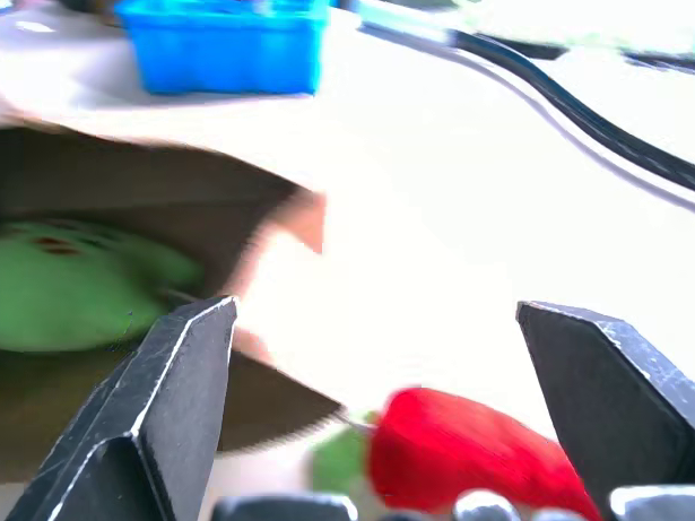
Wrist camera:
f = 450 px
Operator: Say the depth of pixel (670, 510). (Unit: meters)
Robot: 0.05
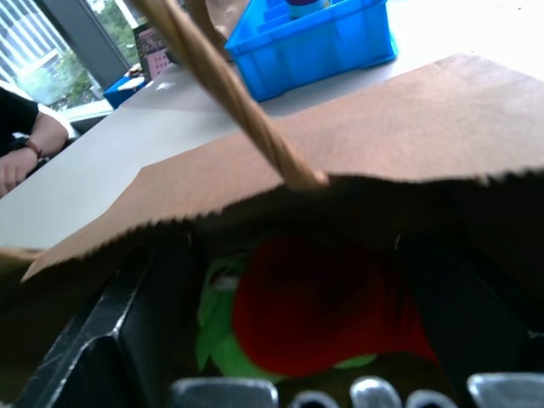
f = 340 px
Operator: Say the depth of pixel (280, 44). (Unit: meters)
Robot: 0.36
